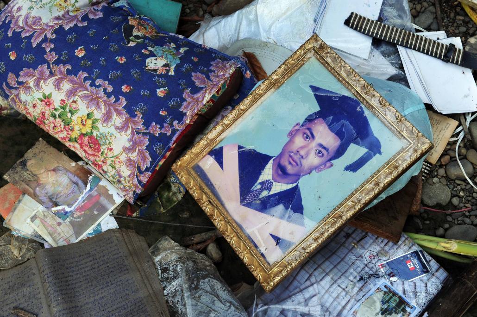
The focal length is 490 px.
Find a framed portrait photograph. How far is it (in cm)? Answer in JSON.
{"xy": [298, 161], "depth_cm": 82.5}
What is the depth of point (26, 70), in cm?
92.6
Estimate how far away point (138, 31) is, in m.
0.95
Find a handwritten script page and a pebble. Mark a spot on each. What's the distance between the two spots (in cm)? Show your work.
Handwritten script page: at (102, 278), depth ~ 101.0 cm
Pebble: at (457, 170), depth ~ 109.2 cm
Offset in the image plane ~ 79.8 cm
Depth offset = 109.2 - 101.0 = 8.2 cm
Straight-line distance = sqrt(offset in the image plane**2 + depth offset**2) = sqrt(79.8**2 + 8.2**2) = 80.2 cm
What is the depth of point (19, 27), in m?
0.94
